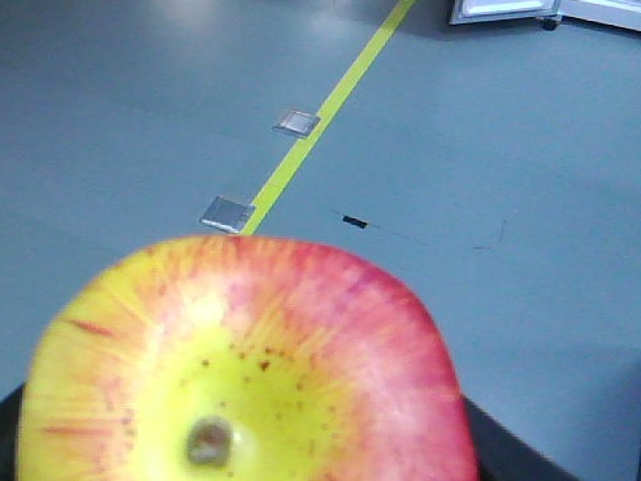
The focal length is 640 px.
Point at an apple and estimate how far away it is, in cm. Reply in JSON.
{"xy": [242, 420], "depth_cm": 9.2}
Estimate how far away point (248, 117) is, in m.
2.044
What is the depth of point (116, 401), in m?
0.090
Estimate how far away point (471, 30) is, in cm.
234.0
